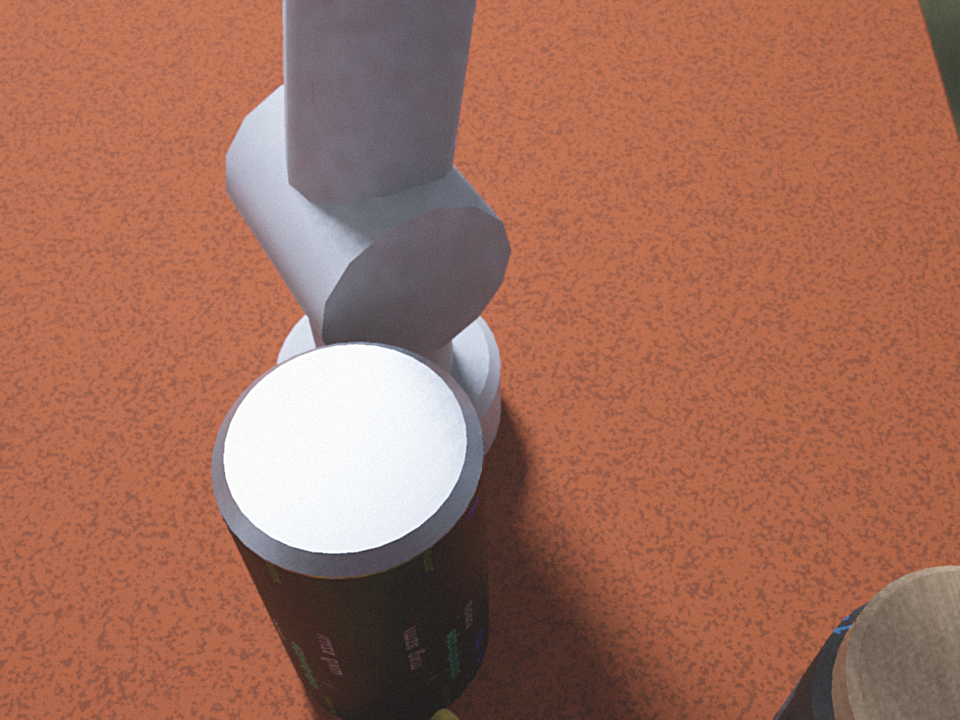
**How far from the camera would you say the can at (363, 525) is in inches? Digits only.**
9.3

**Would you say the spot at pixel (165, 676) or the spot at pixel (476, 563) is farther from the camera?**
spot at pixel (165, 676)

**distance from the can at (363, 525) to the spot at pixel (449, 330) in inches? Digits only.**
3.7

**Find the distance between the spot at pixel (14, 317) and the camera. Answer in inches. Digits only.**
16.9

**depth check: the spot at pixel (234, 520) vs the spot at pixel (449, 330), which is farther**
spot at pixel (449, 330)

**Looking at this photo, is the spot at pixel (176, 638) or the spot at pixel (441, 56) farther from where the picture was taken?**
spot at pixel (176, 638)

